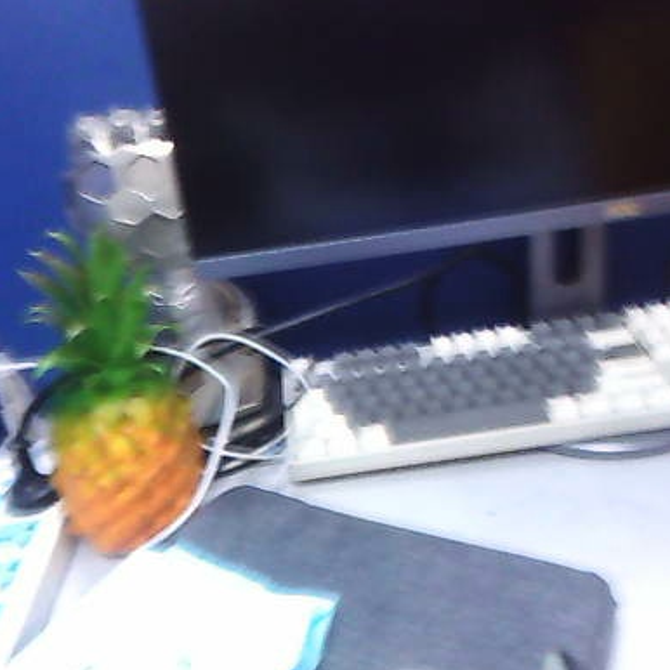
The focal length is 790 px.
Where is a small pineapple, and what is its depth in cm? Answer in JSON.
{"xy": [125, 440], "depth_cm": 50.7}
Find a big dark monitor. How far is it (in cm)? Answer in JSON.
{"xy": [377, 91], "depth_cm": 51.9}
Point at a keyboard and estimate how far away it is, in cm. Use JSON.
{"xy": [611, 374], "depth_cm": 60.8}
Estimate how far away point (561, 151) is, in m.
0.55
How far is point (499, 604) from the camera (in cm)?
43.1
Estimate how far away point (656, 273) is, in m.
0.72
